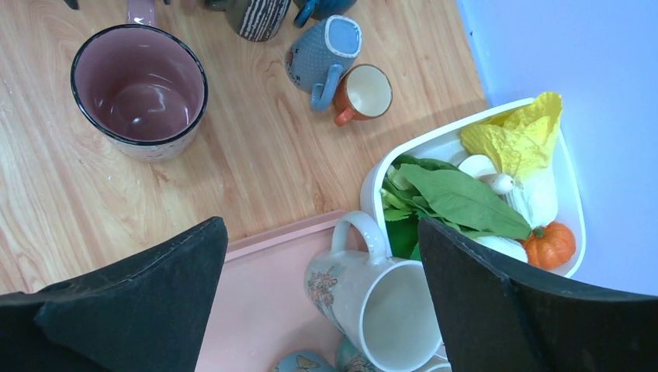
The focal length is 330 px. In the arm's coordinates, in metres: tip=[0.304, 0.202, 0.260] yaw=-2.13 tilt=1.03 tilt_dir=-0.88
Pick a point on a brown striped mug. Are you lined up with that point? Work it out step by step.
Brown striped mug: at (254, 15)
Spot straight below the gripper: (221, 216)
Error right in the picture ≈ 0.021 m
Error up in the picture ≈ 0.207 m
Picture right, in the arm's axes = (cos(yaw), sin(yaw)) = (cos(-2.13), sin(-2.13)) = (-0.531, -0.848)
Picture up, in the arm's axes = (-sin(yaw), cos(yaw)) = (0.848, -0.531)
Move = error right * picture right + error up * picture up = 0.021 * (-0.531, -0.848) + 0.207 * (0.848, -0.531) = (0.164, -0.128) m
New position = tip + move = (0.304, 0.202) + (0.164, -0.128) = (0.468, 0.074) m
Distance to move = sqrt(0.164^2 + (-0.128)^2) = 0.208 m
Lined up (within 0.02 m)? 0.208 >= 0.02, so no
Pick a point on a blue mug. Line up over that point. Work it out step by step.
Blue mug: at (320, 56)
Spot straight below the gripper: (221, 216)
Error right in the picture ≈ 0.084 m
Error up in the picture ≈ 0.165 m
Picture right, in the arm's axes = (cos(yaw), sin(yaw)) = (cos(-2.13), sin(-2.13)) = (-0.531, -0.848)
Picture up, in the arm's axes = (-sin(yaw), cos(yaw)) = (0.848, -0.531)
Move = error right * picture right + error up * picture up = 0.084 * (-0.531, -0.848) + 0.165 * (0.848, -0.531) = (0.095, -0.159) m
New position = tip + move = (0.304, 0.202) + (0.095, -0.159) = (0.399, 0.043) m
Distance to move = sqrt(0.095^2 + (-0.159)^2) = 0.185 m
Lined up already (within 0.02 m)? 0.185 >= 0.02, so no
